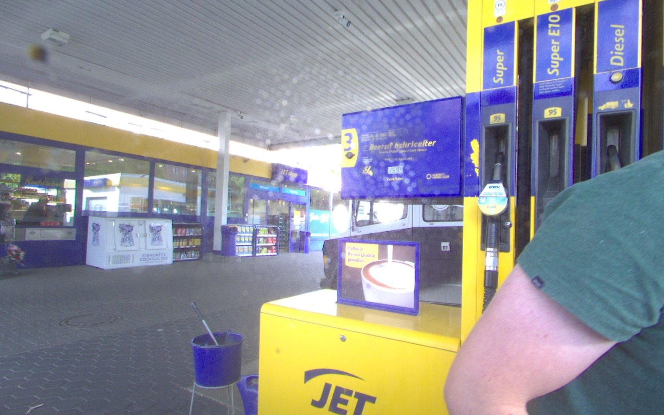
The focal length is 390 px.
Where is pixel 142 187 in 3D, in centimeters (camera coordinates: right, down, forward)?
(-769, -79, 1590)

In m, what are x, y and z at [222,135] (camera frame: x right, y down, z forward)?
(-3.54, -2.21, 12.57)

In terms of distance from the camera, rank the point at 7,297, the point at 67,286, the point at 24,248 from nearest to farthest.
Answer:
the point at 7,297
the point at 67,286
the point at 24,248

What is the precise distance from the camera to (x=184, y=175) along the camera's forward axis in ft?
50.8

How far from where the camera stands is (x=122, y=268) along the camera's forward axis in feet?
31.4

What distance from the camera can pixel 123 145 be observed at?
1055 centimetres

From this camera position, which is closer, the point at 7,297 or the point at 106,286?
the point at 7,297

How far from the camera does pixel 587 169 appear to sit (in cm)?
103

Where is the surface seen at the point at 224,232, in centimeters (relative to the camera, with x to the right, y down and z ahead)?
(-336, 75, 1214)

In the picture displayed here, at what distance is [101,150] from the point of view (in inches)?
400

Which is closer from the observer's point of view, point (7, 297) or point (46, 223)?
point (7, 297)

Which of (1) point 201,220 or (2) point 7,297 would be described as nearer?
(2) point 7,297

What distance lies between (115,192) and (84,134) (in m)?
6.05

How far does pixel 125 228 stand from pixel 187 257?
93.0 inches

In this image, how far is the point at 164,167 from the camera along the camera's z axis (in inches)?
521

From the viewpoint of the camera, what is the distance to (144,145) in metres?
11.0

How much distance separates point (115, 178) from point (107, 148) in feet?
19.5

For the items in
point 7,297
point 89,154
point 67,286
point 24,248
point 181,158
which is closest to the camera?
point 7,297

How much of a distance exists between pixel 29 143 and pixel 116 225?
2.92 metres

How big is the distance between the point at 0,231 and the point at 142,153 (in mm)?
3688

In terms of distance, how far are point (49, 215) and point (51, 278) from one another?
4021 mm

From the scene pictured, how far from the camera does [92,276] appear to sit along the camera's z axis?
332 inches

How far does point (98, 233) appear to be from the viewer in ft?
31.6
